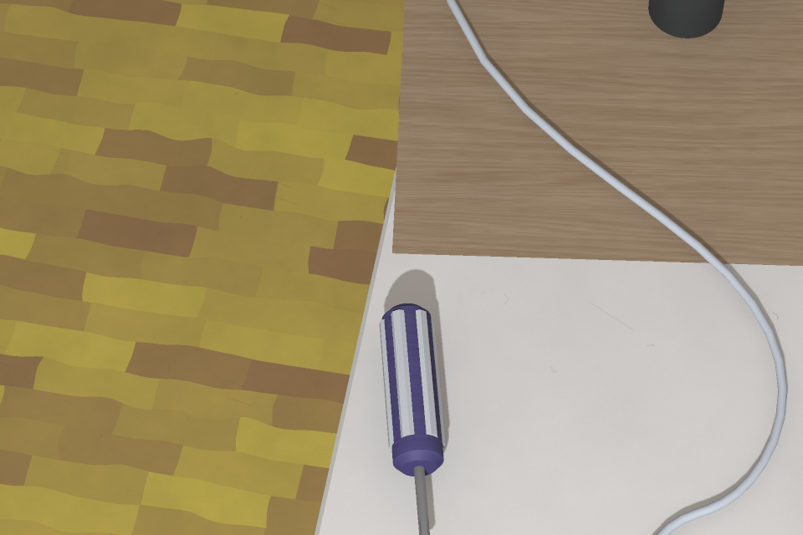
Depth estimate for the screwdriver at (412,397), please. around 92.7 cm
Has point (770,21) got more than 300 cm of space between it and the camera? no
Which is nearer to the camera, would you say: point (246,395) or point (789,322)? point (789,322)
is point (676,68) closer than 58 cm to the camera no
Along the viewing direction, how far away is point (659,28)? around 104.9 cm
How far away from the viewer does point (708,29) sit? around 104.6 cm
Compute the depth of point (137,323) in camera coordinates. around 181.7 cm
